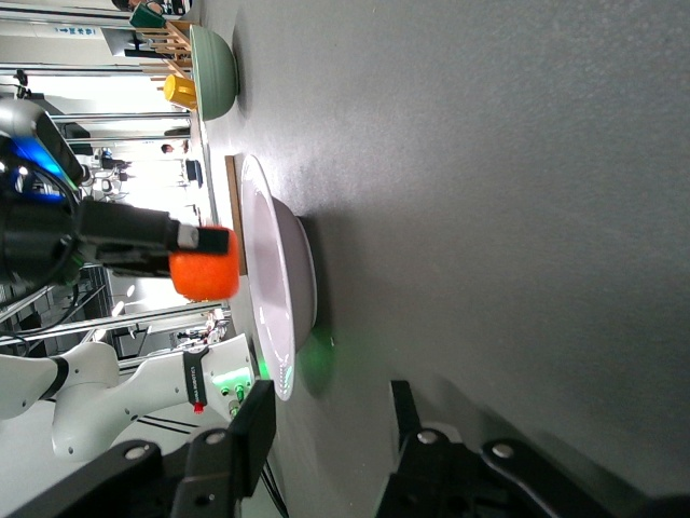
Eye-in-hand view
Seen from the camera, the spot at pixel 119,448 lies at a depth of 11.1 centimetres.
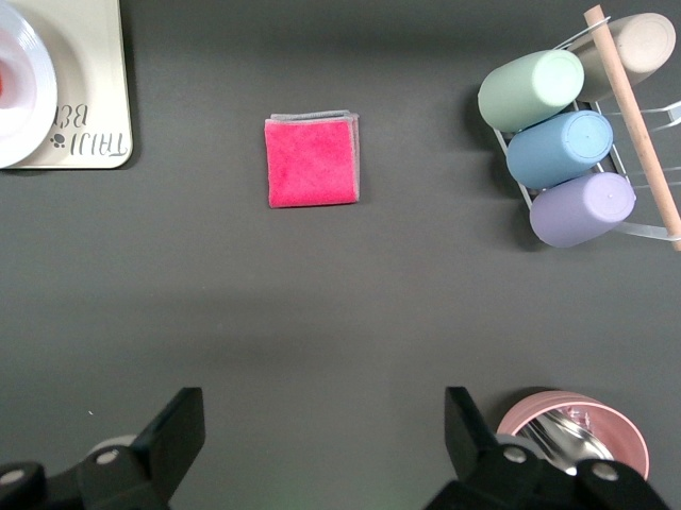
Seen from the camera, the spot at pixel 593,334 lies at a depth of 59.1 centimetres.
